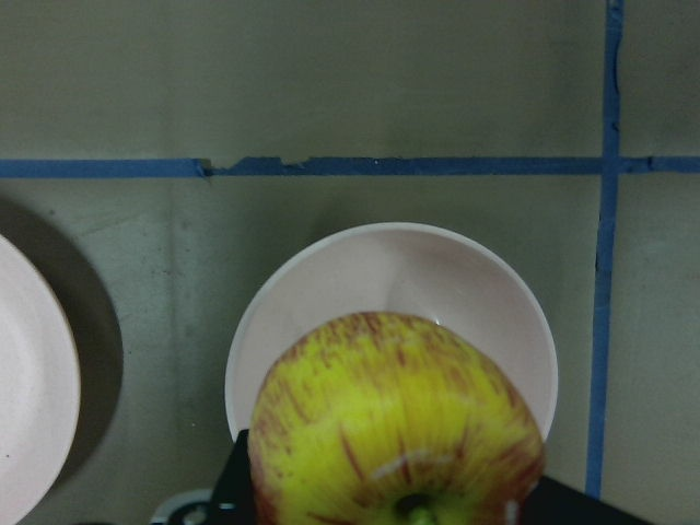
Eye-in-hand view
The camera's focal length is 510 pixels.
Is the surface at <90, 359> set back farther from the camera than the surface at <342, 317>? (yes/no)
yes
What's the z-distance of the surface at <311, 80> from the camera? In m, please. Digits only.
0.280
How far is the surface at <311, 80> located from the surface at <636, 362>? In m, please. Digits only.
0.257
Given the surface at <500, 314> and the surface at <636, 362>, return the one farther from the camera.
surface at <636, 362>
Camera-to-surface at <167, 234> range? In m, please. Digits only.
0.284
